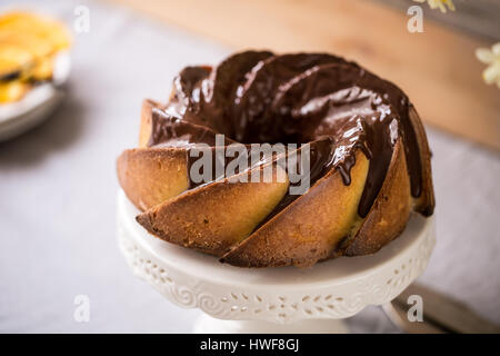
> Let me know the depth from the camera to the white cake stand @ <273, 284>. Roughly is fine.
Roughly 76 cm.
